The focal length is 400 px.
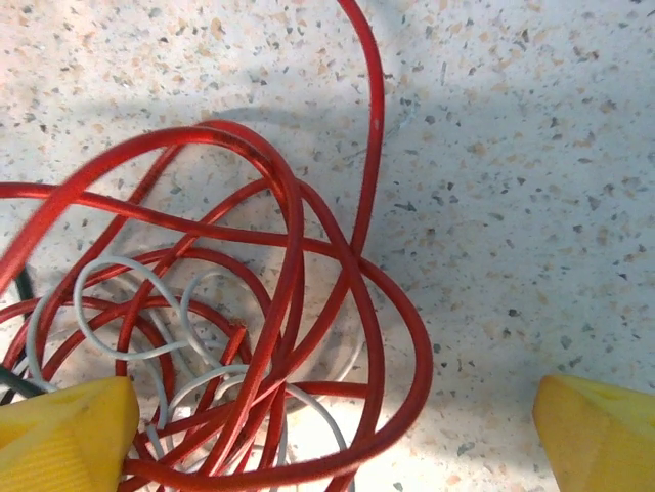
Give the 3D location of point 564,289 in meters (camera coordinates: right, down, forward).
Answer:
(0.058, 0.010, 0.098)

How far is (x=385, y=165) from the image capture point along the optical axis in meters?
0.10

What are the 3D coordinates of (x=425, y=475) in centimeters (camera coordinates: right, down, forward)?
(2.6, 6.1, 10.7)

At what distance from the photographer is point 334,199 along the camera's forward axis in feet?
0.35

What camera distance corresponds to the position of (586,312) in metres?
0.10

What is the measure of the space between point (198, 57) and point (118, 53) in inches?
1.00

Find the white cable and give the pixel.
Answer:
[154, 351]

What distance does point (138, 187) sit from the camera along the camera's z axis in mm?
116

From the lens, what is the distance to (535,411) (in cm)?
9.4

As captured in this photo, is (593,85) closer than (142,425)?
Yes

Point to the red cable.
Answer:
[292,231]

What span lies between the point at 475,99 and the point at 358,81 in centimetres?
3.0

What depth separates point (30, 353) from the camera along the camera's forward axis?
0.11 metres

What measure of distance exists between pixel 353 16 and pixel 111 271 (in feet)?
0.32

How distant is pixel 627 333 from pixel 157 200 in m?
0.13

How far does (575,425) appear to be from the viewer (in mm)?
79

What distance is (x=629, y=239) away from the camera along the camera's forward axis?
9.5 centimetres
